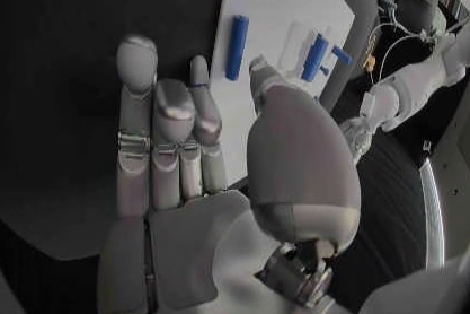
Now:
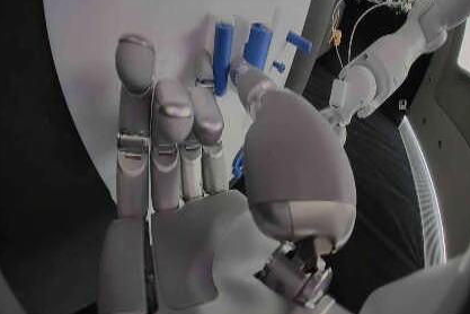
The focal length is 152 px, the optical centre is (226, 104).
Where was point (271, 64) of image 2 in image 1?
[319, 69]
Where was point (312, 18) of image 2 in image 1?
[351, 38]
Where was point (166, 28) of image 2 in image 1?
[275, 21]
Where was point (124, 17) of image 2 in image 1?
[260, 5]
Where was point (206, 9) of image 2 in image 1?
[294, 16]
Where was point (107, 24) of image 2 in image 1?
[252, 5]
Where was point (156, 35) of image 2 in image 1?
[270, 23]
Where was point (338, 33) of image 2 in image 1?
[372, 59]
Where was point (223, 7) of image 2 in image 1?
[302, 17]
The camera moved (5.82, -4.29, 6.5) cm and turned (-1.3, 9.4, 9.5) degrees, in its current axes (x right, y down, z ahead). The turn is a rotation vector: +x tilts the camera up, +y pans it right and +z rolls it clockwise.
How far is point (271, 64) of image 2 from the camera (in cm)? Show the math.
Match in image 1: (319, 69)
Lens distortion: too large to triangulate
Estimated depth ≈ 24.1 cm
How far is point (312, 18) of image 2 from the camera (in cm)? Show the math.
Match in image 1: (351, 38)
Lens distortion: too large to triangulate
Estimated depth ≈ 34.0 cm
